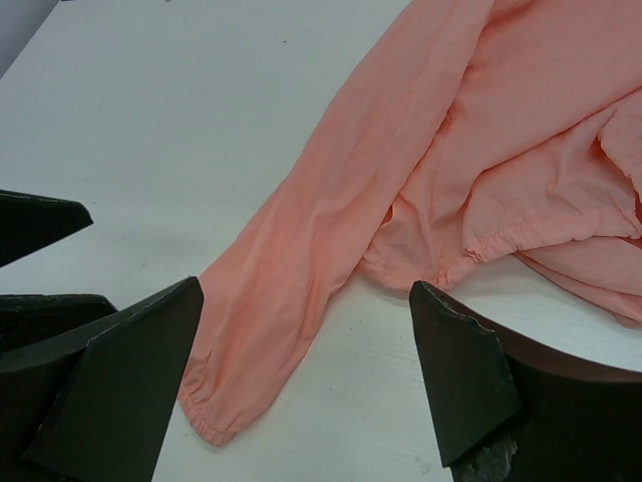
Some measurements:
Input: Someone sees this photo directly on a screen. Which half, left or right, should they look at to find the jacket at (522, 121)?
Output: right
Input: Which would a vertical shutter slit moving right-to-left across the frame expose last, the sleeve at (321, 242) or the jacket at (522, 121)?
Output: the sleeve
